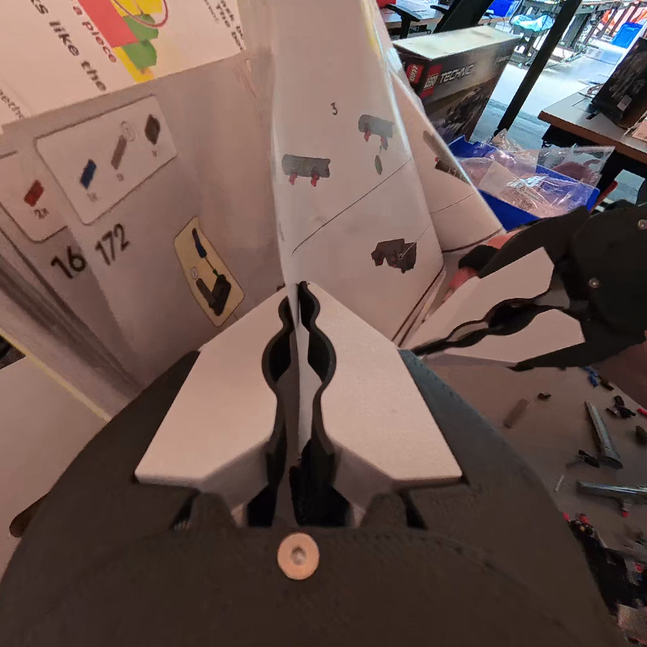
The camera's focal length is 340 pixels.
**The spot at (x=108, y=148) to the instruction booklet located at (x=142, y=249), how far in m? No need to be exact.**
Around 0.03 m.

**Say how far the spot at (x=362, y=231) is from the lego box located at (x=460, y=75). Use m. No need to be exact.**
~0.54 m

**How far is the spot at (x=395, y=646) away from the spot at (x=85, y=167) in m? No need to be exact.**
Approximately 0.12 m.

